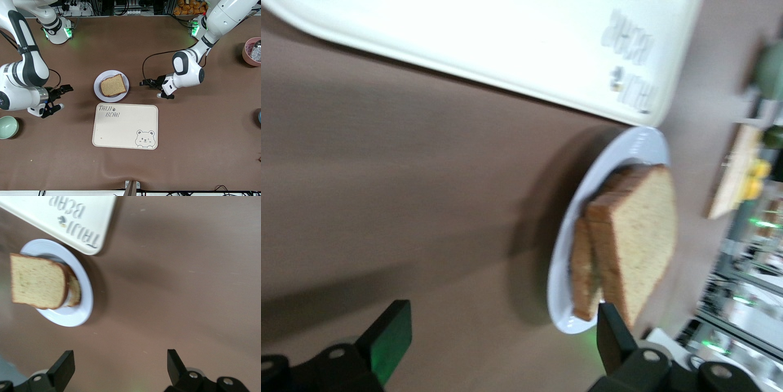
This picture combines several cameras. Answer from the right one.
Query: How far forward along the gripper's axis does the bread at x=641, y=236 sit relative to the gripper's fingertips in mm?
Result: 106 millimeters.
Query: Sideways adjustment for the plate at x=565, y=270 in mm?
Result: 45 millimeters to the right.
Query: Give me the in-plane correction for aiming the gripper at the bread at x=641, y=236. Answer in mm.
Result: 109 millimeters to the right; 22 millimeters up.
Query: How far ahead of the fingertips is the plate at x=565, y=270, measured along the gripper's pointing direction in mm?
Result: 107 millimeters.
